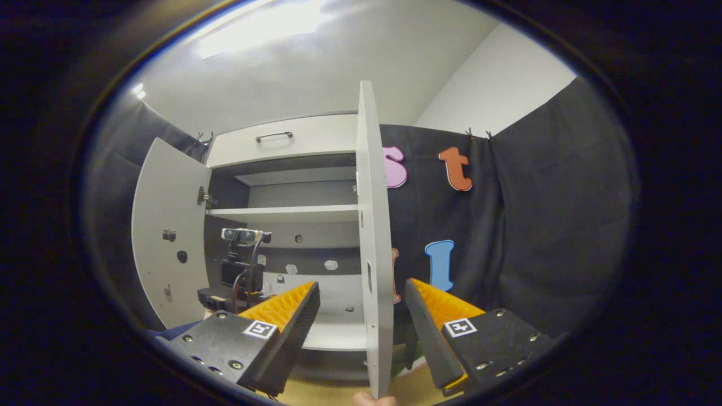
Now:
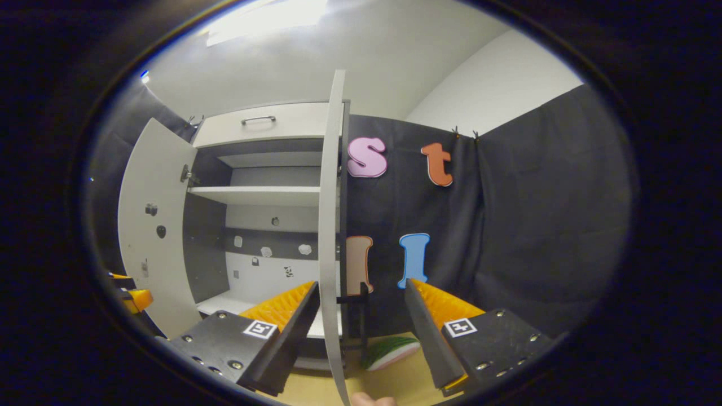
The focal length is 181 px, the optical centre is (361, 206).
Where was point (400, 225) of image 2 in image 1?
[424, 233]
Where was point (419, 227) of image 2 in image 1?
[443, 234]
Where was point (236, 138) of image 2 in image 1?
[253, 157]
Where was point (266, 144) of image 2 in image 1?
[285, 162]
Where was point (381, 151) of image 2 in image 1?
[400, 160]
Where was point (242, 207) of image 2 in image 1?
[263, 226]
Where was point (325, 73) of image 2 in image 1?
[330, 82]
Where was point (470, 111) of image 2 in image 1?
[478, 112]
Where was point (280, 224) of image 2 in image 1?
[303, 241]
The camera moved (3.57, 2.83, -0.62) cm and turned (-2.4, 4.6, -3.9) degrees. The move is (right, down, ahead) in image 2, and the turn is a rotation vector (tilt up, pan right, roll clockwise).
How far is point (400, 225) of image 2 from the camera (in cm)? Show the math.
Match in image 1: (424, 233)
Lens distortion: small
With the camera's turn undone = (424, 233) rotated by (2.4, -4.6, 3.9) degrees = (406, 228)
Parallax in x = 406 − 400 = 6 px, too small to triangulate
Depth by eye ≈ 76.4 cm
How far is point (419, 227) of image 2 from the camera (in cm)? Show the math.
Match in image 1: (443, 234)
Lens distortion: small
With the camera's turn undone = (443, 234) rotated by (2.4, -4.6, 3.9) degrees = (424, 230)
Parallax in x = 424 − 419 = 5 px, too small to triangulate
Depth by eye ≈ 77.7 cm
